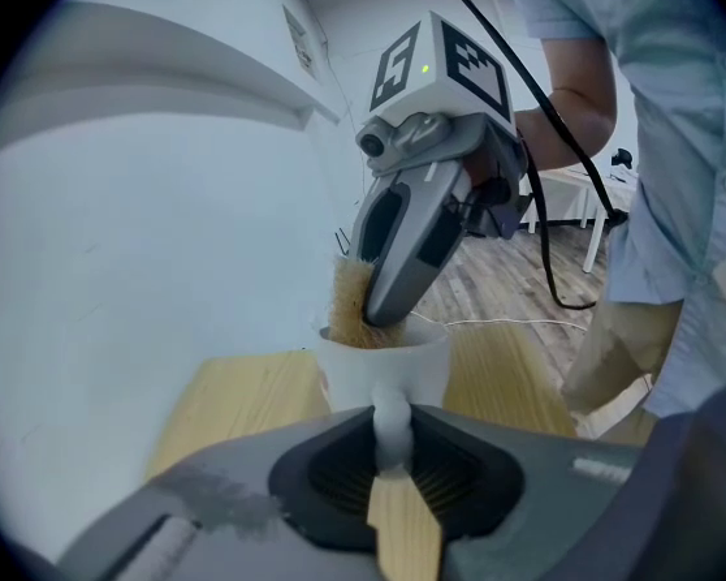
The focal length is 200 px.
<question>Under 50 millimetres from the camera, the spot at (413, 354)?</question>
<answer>No.</answer>
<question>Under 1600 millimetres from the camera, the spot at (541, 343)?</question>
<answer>Yes.</answer>
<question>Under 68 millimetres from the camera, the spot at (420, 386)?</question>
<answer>No.</answer>
